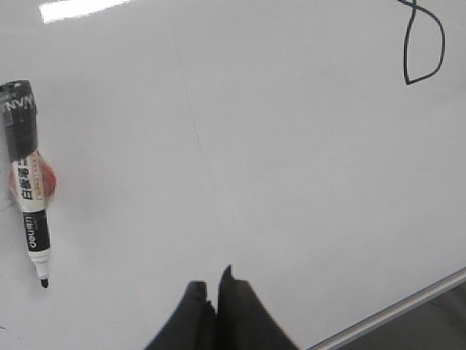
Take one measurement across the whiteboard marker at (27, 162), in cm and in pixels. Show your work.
Actual span ≈ 12.8 cm
Edges: (12, 82), (48, 272)
Span in the image = √((48 - 12)² + (272 - 82)²) = 193 px
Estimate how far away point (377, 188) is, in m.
0.44
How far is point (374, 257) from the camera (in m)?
0.47
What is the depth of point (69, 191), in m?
0.34
